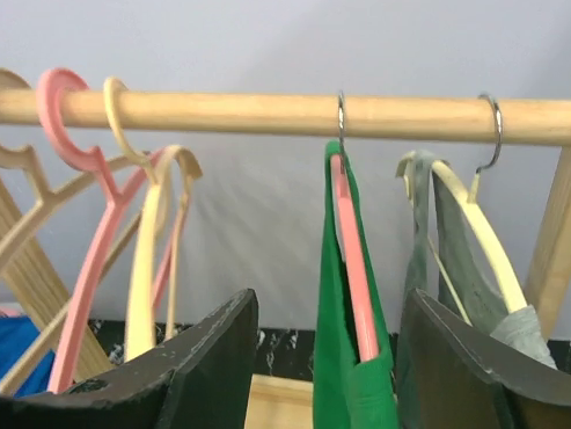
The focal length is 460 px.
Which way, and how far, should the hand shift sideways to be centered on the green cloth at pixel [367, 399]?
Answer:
right 2.2 centimetres
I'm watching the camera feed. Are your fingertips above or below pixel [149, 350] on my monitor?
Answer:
above
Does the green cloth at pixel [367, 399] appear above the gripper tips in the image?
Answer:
no
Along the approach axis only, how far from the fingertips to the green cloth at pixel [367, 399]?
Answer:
1.7 centimetres
